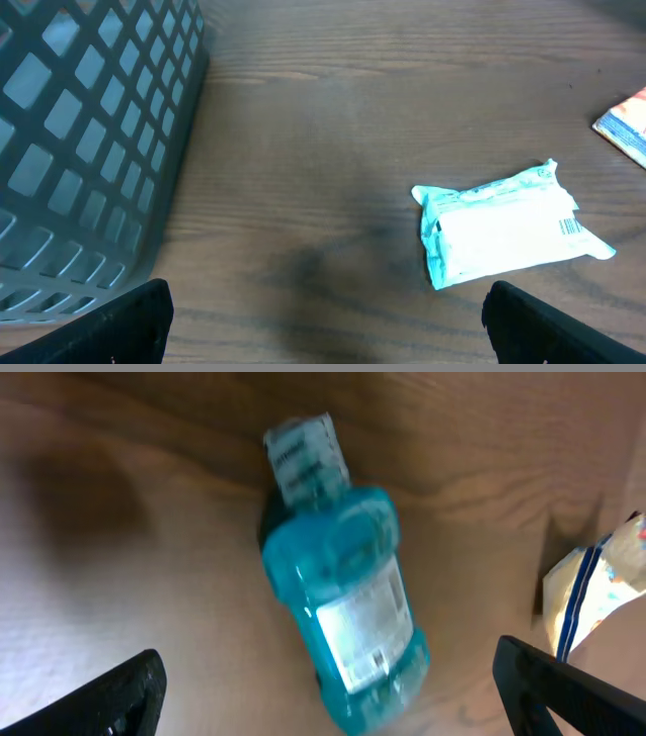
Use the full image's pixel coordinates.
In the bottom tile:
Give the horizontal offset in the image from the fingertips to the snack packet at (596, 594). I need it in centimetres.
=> Right 28.2 cm
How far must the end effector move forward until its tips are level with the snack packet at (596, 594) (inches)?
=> About 8.5 in
